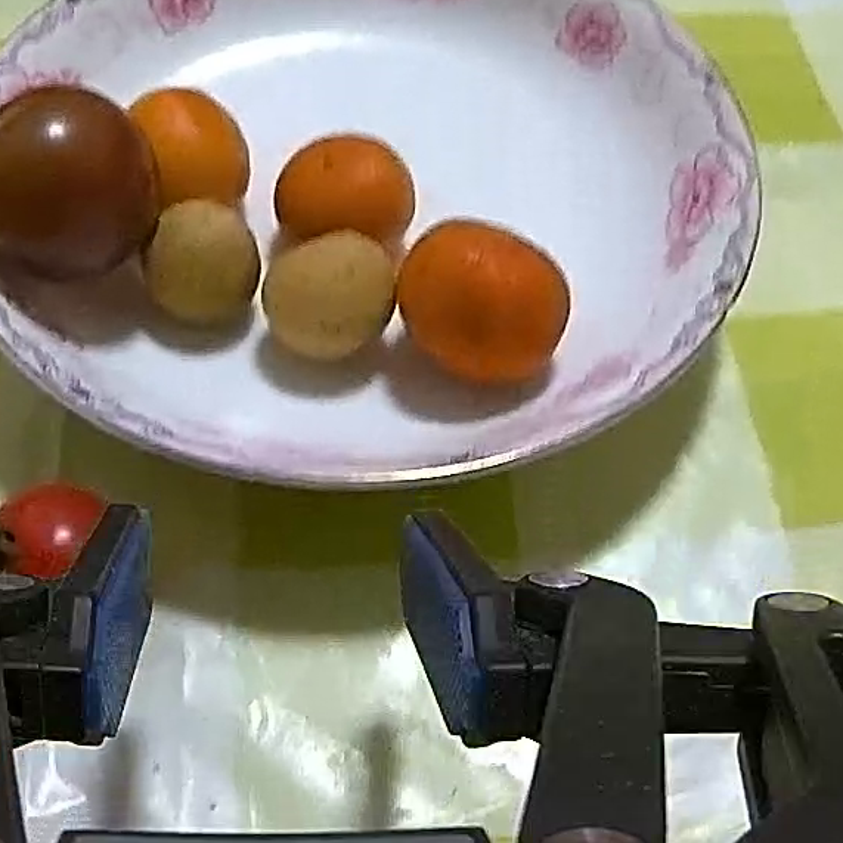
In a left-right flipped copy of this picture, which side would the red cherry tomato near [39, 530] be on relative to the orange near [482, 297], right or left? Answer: right
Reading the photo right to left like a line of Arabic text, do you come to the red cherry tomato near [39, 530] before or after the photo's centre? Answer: after
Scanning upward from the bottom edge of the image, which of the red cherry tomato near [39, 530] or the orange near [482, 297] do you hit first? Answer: the red cherry tomato
